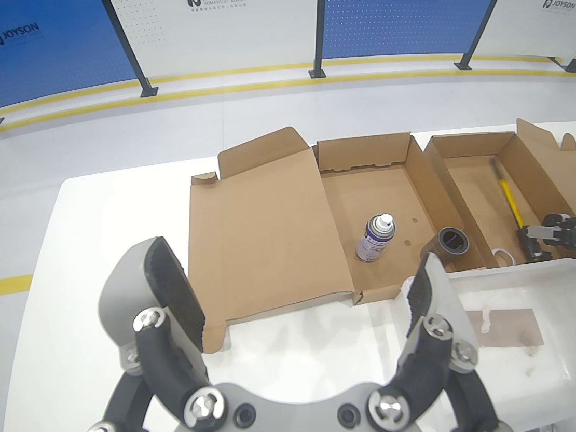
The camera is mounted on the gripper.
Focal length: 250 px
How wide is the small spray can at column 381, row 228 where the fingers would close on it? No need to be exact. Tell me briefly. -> roughly 0.04 m
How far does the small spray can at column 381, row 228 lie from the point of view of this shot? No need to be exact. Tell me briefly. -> 0.37 m.
